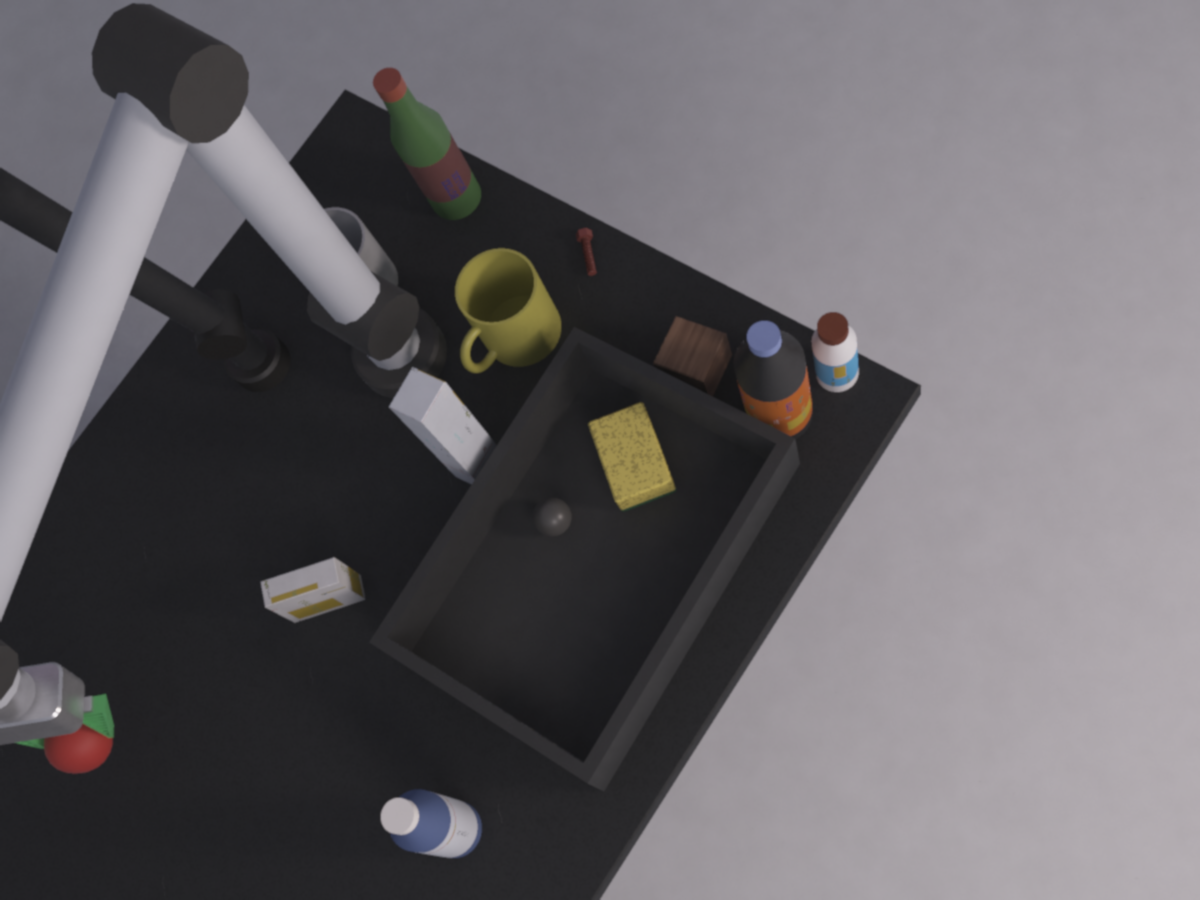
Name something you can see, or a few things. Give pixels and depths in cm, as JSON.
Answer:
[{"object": "mug", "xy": [501, 298], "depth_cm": 147.3}, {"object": "bottle", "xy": [432, 824], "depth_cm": 117.6}]

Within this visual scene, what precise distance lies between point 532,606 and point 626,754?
0.585ft

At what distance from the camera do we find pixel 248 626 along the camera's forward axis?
141.7cm

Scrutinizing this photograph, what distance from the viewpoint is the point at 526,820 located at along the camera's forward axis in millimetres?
1289

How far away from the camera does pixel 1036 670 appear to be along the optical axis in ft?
6.30

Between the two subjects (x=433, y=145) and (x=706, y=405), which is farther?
(x=433, y=145)

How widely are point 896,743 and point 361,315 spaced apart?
1.06 m

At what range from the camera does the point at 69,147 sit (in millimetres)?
2620

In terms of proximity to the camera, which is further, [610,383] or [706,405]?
[610,383]

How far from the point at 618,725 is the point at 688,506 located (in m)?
0.25

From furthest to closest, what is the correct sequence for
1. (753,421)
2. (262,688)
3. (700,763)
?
(700,763) > (262,688) > (753,421)

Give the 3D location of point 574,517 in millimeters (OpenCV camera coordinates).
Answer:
(-26, 70, 1381)

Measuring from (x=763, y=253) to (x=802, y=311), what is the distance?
0.13m

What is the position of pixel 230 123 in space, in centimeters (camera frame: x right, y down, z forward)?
(-28.3, -25.0, 102.0)

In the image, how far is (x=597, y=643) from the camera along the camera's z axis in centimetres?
133.1

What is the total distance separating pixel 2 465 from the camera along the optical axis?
1.03 meters

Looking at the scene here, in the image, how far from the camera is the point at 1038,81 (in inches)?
88.09

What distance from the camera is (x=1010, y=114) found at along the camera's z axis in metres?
2.23
